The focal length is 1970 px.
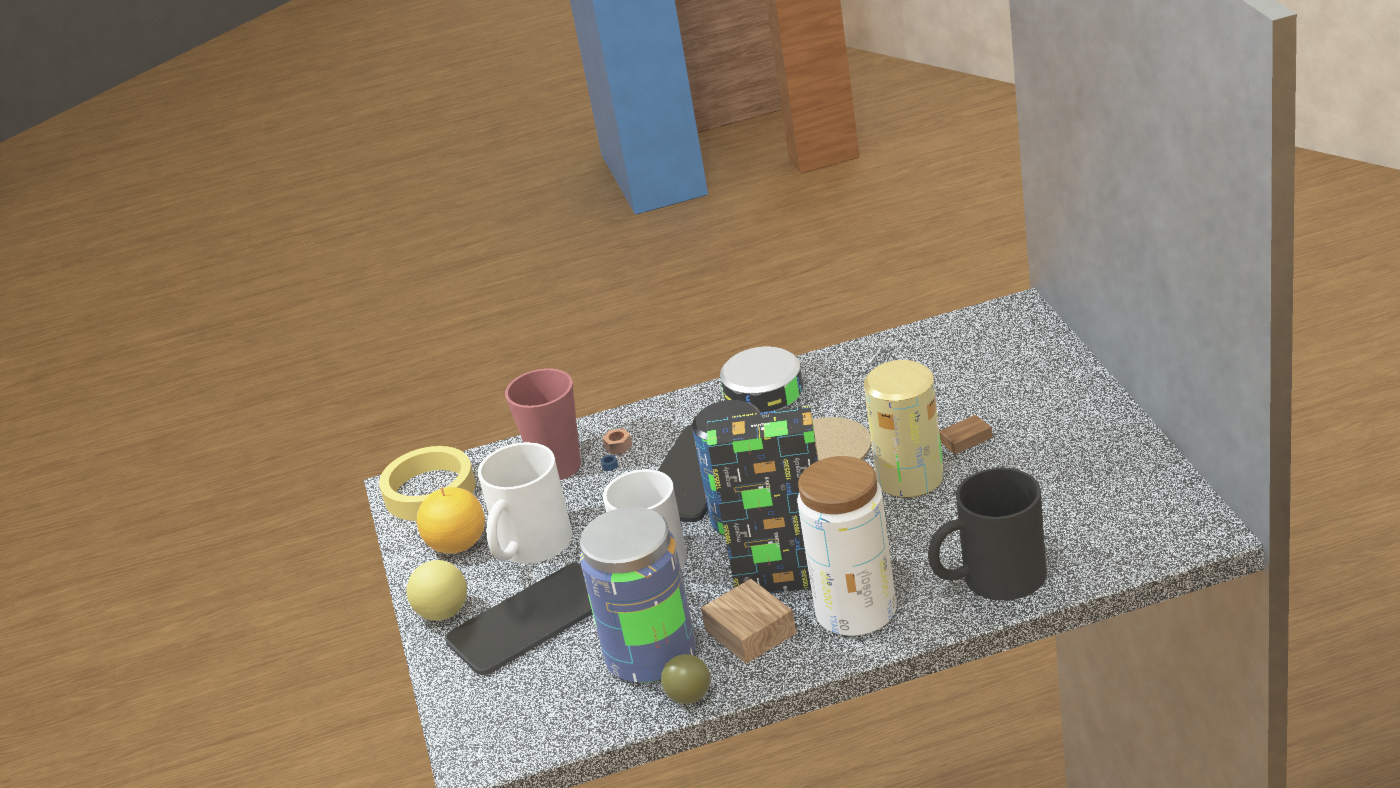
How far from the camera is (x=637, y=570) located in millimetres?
1674

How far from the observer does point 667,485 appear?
6.091 ft

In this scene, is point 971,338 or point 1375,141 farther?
point 1375,141

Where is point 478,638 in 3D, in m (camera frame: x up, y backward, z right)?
(-0.226, -1.817, -0.205)

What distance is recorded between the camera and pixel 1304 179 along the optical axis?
3905 mm

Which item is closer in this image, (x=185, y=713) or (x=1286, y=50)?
(x=1286, y=50)

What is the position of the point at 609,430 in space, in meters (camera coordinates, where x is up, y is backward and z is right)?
(-0.038, -2.057, -0.095)

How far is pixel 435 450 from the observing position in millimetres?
2058

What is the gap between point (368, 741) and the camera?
2962 mm

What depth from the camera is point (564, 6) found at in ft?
17.244

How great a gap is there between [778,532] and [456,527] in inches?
13.13

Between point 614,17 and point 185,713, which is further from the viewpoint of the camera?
point 614,17

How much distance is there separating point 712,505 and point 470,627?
256mm

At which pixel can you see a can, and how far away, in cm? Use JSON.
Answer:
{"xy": [904, 428], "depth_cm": 185.5}

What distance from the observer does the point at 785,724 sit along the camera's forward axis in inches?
112.30

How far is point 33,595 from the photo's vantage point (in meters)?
3.406

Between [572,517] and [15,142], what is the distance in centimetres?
359.5

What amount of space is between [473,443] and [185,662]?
67.4cm
